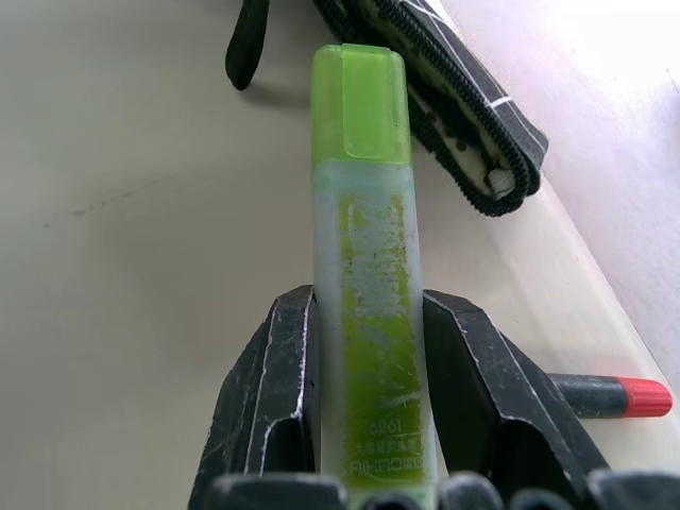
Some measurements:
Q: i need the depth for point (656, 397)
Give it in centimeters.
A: 17.3 cm
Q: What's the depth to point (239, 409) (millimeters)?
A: 60 mm
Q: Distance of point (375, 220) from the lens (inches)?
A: 3.6 in
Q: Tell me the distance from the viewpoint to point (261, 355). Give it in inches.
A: 2.7 in
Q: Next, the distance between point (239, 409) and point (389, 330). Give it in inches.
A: 1.4 in
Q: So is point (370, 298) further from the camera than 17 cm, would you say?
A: no
